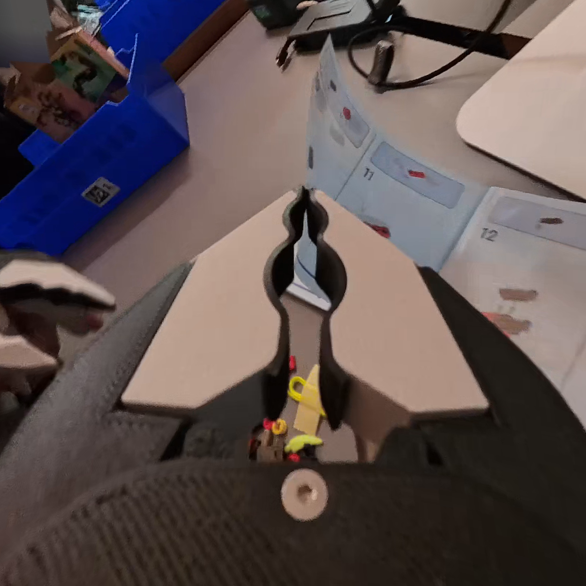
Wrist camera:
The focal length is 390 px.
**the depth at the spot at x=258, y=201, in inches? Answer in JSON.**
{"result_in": 13.4}

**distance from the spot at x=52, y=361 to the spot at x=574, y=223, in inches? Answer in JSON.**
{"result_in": 11.1}

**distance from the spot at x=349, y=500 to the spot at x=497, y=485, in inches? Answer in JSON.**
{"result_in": 0.9}

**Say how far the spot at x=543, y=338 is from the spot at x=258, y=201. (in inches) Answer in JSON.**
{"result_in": 9.6}

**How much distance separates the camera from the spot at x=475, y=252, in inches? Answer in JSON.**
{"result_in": 7.8}

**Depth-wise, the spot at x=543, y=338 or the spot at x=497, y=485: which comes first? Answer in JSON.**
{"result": "spot at x=497, y=485"}

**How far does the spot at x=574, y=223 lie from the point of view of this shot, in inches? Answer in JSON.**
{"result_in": 6.9}

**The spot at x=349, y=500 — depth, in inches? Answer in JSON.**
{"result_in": 2.2}

